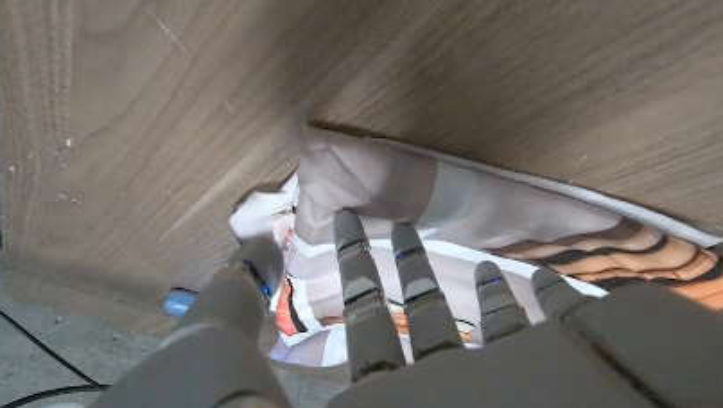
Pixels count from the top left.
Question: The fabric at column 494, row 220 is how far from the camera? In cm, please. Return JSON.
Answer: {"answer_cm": 19.8}

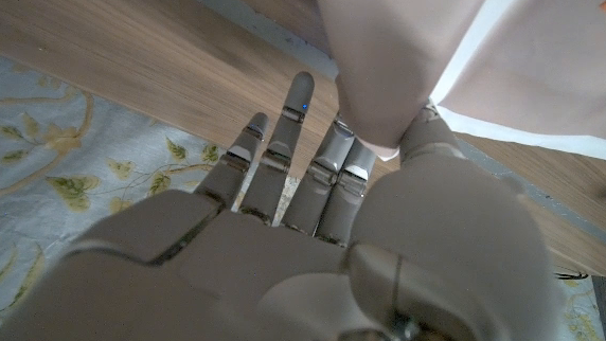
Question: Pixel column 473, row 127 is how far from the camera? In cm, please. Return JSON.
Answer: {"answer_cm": 15.6}

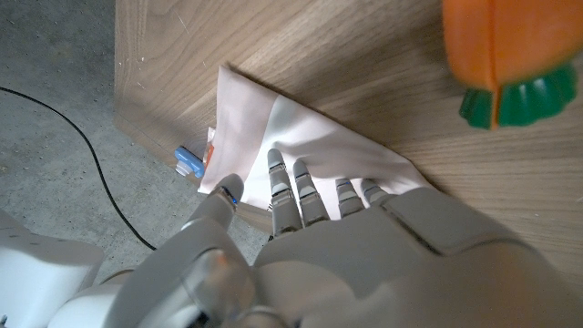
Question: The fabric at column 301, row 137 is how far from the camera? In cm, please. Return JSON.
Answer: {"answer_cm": 19.5}

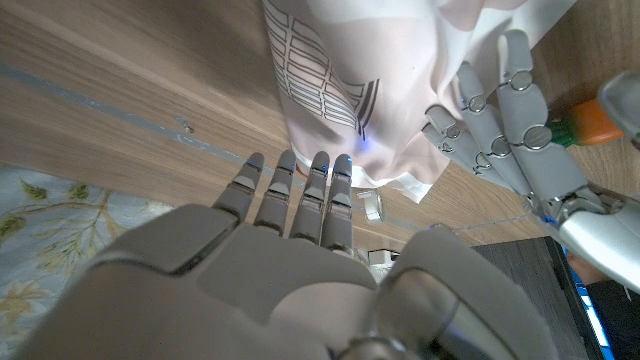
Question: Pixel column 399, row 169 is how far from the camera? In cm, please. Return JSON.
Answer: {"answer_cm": 23.7}

